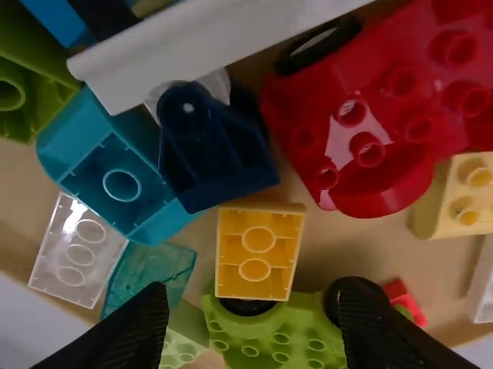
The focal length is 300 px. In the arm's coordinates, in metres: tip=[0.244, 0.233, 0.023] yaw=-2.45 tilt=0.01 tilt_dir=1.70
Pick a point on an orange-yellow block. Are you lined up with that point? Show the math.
Orange-yellow block: pixel (258, 252)
Spot straight below the gripper: (254, 243)
Gap right in the picture ≈ 0.001 m
Gap up in the picture ≈ -0.005 m
Picture right, in the arm's axes = (cos(yaw), sin(yaw)) = (cos(-2.45), sin(-2.45)) = (-0.770, -0.638)
Picture up, in the arm's axes = (-sin(yaw), cos(yaw)) = (0.638, -0.770)
Move = gap right * picture right + gap up * picture up = 0.001 * (-0.770, -0.638) + (-0.005) * (0.638, -0.770) = (-0.004, 0.003) m
New position = tip + move = (0.244, 0.233) + (-0.004, 0.003) = (0.240, 0.236) m
Length of the move = sqrt((-0.004)^2 + 0.003^2) = 0.005 m
Lined up (within 0.02 m)? 0.005 < 0.02, so yes
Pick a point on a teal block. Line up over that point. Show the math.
Teal block: pixel (116, 181)
Spot straight below the gripper: (254, 243)
Gap right in the picture ≈ -0.047 m
Gap up in the picture ≈ 0.030 m
Picture right, in the arm's axes = (cos(yaw), sin(yaw)) = (cos(-2.45), sin(-2.45)) = (-0.770, -0.638)
Picture up, in the arm's axes = (-sin(yaw), cos(yaw)) = (0.638, -0.770)
Move = gap right * picture right + gap up * picture up = -0.047 * (-0.770, -0.638) + 0.030 * (0.638, -0.770) = (0.055, 0.007) m
New position = tip + move = (0.244, 0.233) + (0.055, 0.007) = (0.299, 0.240) m
Length of the move = sqrt(0.055^2 + 0.007^2) = 0.055 m
Lined up before the move (within 0.02 m)? 0.055 >= 0.02, so no
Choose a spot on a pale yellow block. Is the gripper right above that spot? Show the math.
Pale yellow block: pixel (462, 196)
Spot straight below the gripper: (254, 243)
Gap right in the picture ≈ 0.076 m
Gap up in the picture ≈ 0.020 m
Picture right, in the arm's axes = (cos(yaw), sin(yaw)) = (cos(-2.45), sin(-2.45)) = (-0.770, -0.638)
Picture up, in the arm's axes = (-sin(yaw), cos(yaw)) = (0.638, -0.770)
Move = gap right * picture right + gap up * picture up = 0.076 * (-0.770, -0.638) + 0.020 * (0.638, -0.770) = (-0.046, -0.064) m
New position = tip + move = (0.244, 0.233) + (-0.046, -0.064) = (0.198, 0.169) m
Length of the move = sqrt((-0.046)^2 + (-0.064)^2) = 0.079 m
Lined up (within 0.02 m)? 0.079 >= 0.02, so no
